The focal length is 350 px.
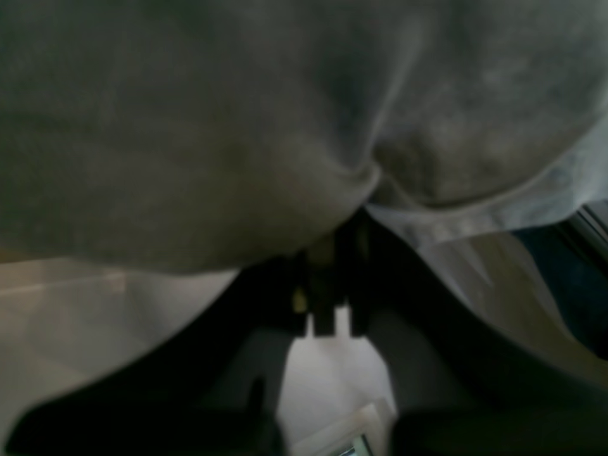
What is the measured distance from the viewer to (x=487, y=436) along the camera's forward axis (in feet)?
0.12

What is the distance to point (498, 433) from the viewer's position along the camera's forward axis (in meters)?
0.04

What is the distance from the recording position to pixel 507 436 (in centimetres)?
3.6

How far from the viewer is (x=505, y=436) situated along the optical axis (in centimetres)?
3.6
